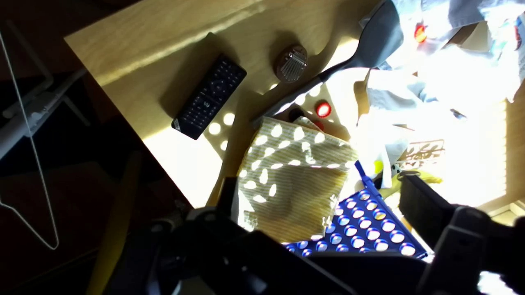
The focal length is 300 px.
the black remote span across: 55 millimeters
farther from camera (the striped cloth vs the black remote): The striped cloth
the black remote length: 158 millimeters
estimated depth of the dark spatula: 507 millimeters
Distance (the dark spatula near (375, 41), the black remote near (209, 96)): 297 millimeters
